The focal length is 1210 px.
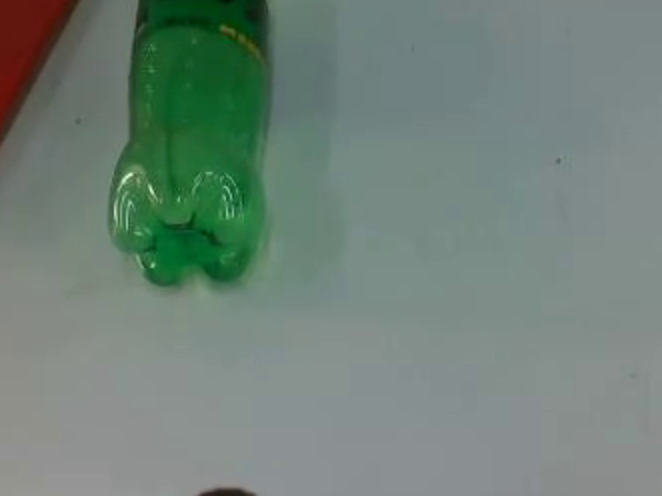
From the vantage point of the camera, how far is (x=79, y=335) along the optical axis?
0.484m

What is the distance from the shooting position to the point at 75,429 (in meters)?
0.456

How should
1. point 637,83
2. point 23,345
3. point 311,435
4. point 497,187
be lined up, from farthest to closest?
point 637,83 > point 497,187 > point 23,345 > point 311,435

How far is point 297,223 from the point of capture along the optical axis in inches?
20.31

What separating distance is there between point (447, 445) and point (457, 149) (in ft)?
0.491

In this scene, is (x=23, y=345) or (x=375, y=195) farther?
(x=375, y=195)

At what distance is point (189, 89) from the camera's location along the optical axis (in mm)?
493

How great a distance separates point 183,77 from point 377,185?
9.6 cm

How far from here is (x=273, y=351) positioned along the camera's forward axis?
1.554 ft

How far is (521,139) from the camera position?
1.770 ft

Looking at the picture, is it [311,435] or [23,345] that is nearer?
[311,435]

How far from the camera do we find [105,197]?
1.745 feet

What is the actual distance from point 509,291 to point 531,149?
8.0cm

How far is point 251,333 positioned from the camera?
18.89 inches

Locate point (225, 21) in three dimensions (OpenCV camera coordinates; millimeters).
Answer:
(-45, -97, 518)

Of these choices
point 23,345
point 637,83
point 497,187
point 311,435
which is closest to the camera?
point 311,435

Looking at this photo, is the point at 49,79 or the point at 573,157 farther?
the point at 49,79

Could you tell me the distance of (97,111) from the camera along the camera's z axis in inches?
22.34

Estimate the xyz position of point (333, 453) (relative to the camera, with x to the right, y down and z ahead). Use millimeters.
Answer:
(1, 75, 443)

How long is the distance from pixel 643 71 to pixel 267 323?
21.8 cm

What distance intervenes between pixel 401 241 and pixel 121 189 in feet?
0.387

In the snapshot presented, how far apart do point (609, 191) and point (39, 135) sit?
0.257 metres

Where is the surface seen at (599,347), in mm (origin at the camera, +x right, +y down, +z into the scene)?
(102, 38, 466)
